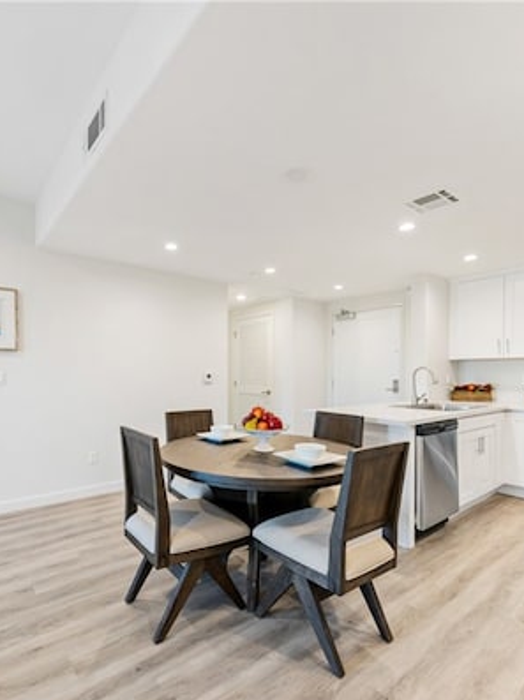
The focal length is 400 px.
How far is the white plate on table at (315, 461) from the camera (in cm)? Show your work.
Edge pixels: (273, 454), (346, 457)
True size ≈ 34.5 cm
Size in the image = √((346 - 273)² + (457 - 454)²) = 73 px
Distance from the camera = focal length × true size / size in the image = 400 × 34.5 / 73 = 189.0 cm
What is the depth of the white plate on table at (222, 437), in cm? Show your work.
Edge pixels: (197, 435), (247, 436)
True size ≈ 32.0 cm
Size in the image = √((247 - 197)² + (436 - 435)²) = 50 px
Distance from the camera = focal length × true size / size in the image = 400 × 32.0 / 50 = 256.0 cm
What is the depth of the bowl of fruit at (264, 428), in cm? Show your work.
Edge pixels: (275, 414), (256, 450)
True size ≈ 26.1 cm
Size in the image = √((275 - 256)² + (450 - 414)²) = 41 px
Distance from the camera = focal length × true size / size in the image = 400 × 26.1 / 41 = 254.6 cm
